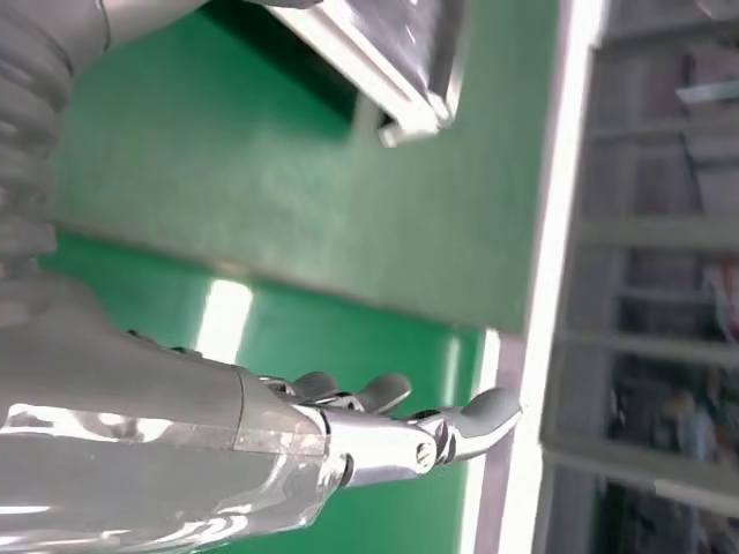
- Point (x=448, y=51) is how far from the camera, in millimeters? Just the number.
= 339
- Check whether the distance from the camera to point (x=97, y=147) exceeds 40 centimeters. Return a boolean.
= false
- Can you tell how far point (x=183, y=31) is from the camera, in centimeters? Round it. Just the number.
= 29
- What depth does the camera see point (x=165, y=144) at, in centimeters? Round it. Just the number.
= 28
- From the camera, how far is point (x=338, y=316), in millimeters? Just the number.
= 464
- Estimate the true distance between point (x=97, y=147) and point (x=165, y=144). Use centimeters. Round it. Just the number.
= 4
